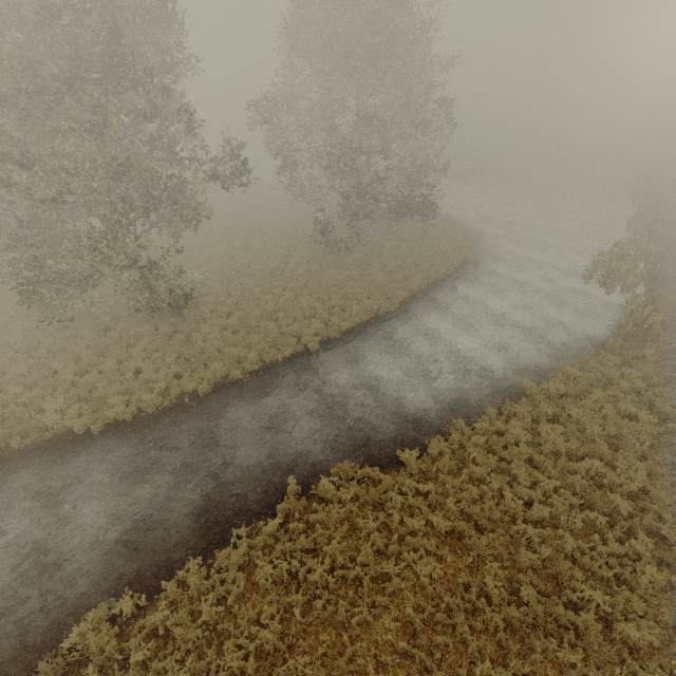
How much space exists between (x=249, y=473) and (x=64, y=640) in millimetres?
5102

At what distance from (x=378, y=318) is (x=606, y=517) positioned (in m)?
12.3

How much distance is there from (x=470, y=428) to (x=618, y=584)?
5081mm

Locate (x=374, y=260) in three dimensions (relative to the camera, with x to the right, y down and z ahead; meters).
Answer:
(2.69, -5.72, 24.91)

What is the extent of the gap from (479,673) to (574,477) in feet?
20.6

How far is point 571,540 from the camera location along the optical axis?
841cm

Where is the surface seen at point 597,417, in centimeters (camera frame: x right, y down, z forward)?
(930, 286, 1212)

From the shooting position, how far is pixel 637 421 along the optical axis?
1166 centimetres

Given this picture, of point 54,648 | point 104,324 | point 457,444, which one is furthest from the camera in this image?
point 104,324

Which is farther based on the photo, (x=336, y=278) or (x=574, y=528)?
(x=336, y=278)

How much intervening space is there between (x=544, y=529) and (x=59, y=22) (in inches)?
829

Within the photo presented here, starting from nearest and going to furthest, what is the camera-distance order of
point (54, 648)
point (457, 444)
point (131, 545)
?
point (54, 648) → point (131, 545) → point (457, 444)

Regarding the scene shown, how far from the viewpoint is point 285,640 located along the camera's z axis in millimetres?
7266

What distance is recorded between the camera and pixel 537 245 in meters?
28.9

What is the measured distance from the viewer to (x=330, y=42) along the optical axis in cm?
1948

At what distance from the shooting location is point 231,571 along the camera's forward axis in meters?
8.02

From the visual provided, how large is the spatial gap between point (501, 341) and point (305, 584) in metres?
13.8

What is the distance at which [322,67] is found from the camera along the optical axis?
70.9 feet

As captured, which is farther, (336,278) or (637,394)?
(336,278)

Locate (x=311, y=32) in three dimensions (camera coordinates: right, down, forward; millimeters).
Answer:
(-1733, -19677, 21750)

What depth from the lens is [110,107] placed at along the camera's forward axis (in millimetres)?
11633

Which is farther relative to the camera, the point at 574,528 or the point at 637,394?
the point at 637,394
